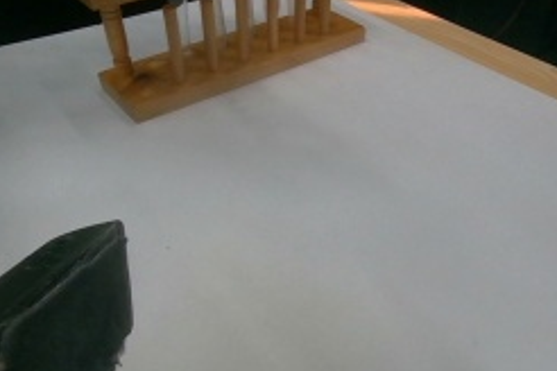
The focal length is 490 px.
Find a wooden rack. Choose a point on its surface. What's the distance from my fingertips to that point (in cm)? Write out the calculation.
Where the fingertips would meet: at (350, 242), depth ~ 11.2 cm
Wooden rack: at (157, 84), depth ~ 38.9 cm
Forward = object depth - fingertip depth = 38.9 - 11.2 = 27.7 cm
Right of the fingertips ~ -13.1 cm
Down from the fingertips ~ -10.9 cm
Total distance = sqrt(forward**2 + right**2 + down**2) = sqrt(27.7**2 + (-13.1)**2 + (-10.9)**2) = 32.5 cm
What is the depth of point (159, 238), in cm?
28.6
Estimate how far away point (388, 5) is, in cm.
60.7
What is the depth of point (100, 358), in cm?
7.6
